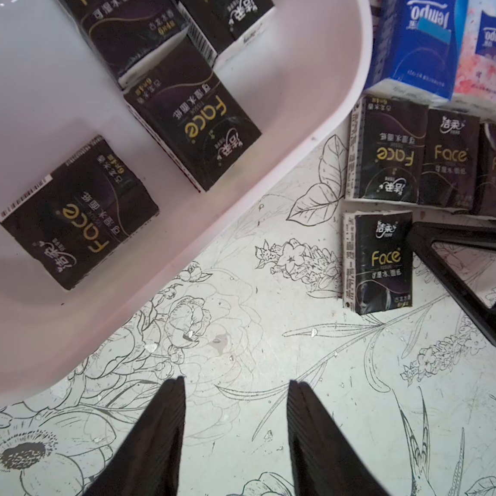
Operator: Estimate the gripper-frame move that brings the fingertips to the black packet at pixel [89, 204]. [mm] Digits only. Positive means right and up and forward.
Robot: [-75, +34, +74]
Operator: Estimate the gripper-frame move that brings the fingertips to the box at pixel [388, 126]. [mm] Digits only. Count right and up and forward as positive.
Robot: [+96, +61, +132]
